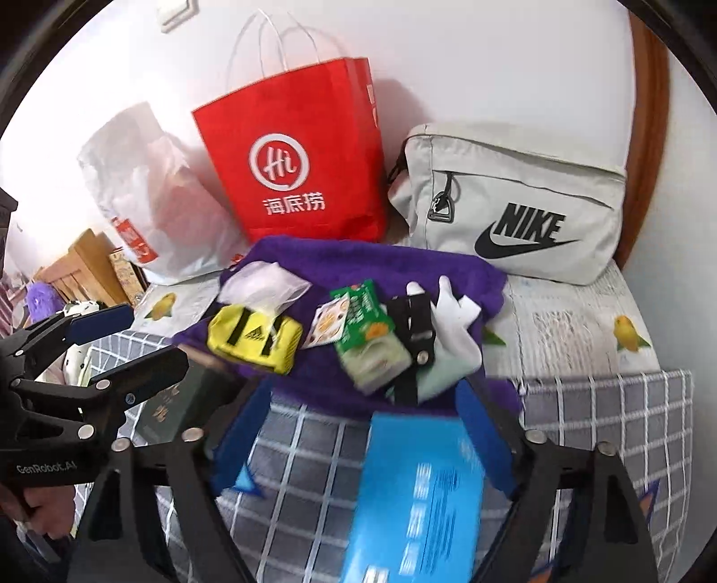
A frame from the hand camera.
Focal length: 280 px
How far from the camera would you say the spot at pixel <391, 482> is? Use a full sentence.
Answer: From the viewpoint of this photo, the spot at pixel <391, 482> is 6.2 inches away.
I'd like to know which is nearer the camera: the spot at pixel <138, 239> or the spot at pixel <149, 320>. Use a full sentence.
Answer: In the comparison between the spot at pixel <138, 239> and the spot at pixel <149, 320>, the closer to the camera is the spot at pixel <138, 239>.
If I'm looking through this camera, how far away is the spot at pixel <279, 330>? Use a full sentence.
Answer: The distance from the camera to the spot at pixel <279, 330> is 11.5 inches.
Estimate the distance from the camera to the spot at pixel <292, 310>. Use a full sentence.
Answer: Looking through the camera, the spot at pixel <292, 310> is about 13.2 inches away.
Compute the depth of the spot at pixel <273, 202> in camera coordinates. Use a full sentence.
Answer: In this image, the depth of the spot at pixel <273, 202> is roughly 14.3 inches.
